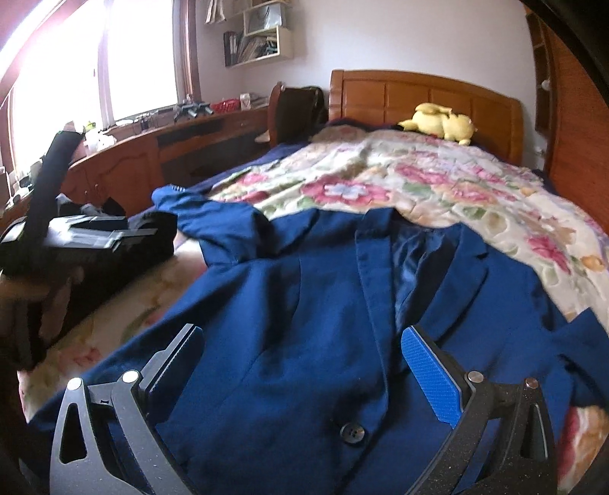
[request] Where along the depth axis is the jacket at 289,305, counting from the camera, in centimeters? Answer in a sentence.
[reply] Relative to the camera, the jacket at 289,305 sits at a depth of 25.9cm.
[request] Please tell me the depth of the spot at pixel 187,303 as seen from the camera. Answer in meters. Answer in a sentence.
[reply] The camera is separated from the spot at pixel 187,303 by 0.254m.
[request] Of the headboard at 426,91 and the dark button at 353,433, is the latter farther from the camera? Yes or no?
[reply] no
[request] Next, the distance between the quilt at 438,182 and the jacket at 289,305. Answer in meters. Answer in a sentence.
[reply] The segment joining the quilt at 438,182 and the jacket at 289,305 has a length of 0.635m.
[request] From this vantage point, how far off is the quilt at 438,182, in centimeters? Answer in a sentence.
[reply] The camera is separated from the quilt at 438,182 by 62.4cm.
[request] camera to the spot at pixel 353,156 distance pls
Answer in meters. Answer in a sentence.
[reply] The spot at pixel 353,156 is at a depth of 0.823m.
